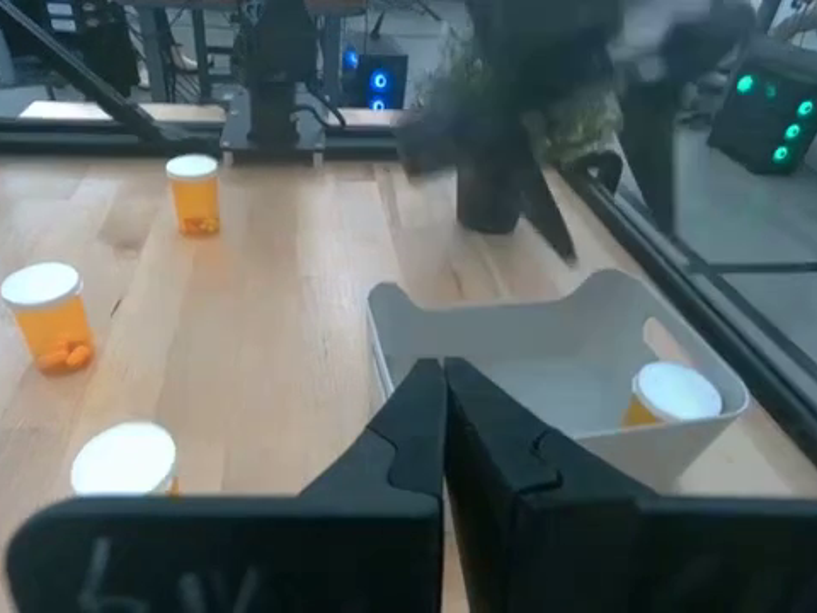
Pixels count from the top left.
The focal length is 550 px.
If I push the pill bottle at 39,288 from its right side, will it move toward the centre or away from the centre of the photo? -> Away from the centre
To centre the pill bottle at 39,288 in the frame, would a left or right pan of the camera help? -> Left
Scanning this photo from top to bottom, which of the white cap at 123,465 or the pill bottle at 39,288 do you reach last? -> The white cap
With y measured downward from the top of the image, whose center has the higher y number, the pill bottle at 39,288 or the white cap at 123,465? -> The white cap
